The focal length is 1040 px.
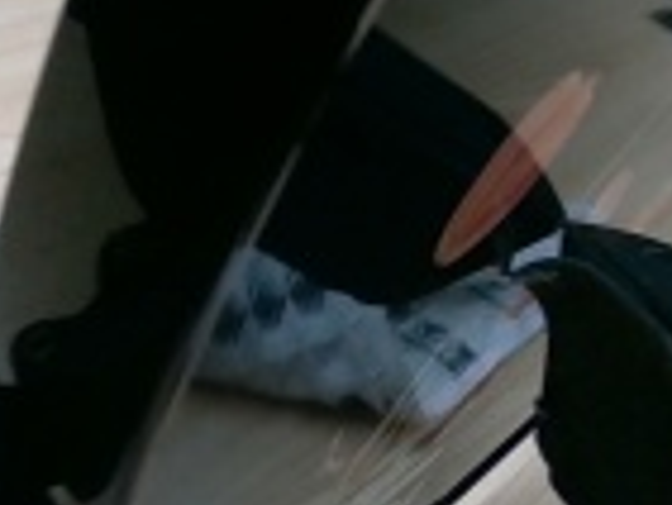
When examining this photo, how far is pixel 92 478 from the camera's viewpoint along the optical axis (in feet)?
0.25

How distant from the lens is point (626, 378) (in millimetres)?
93

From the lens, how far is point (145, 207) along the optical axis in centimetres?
6.2

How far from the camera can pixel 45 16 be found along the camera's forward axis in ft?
1.00
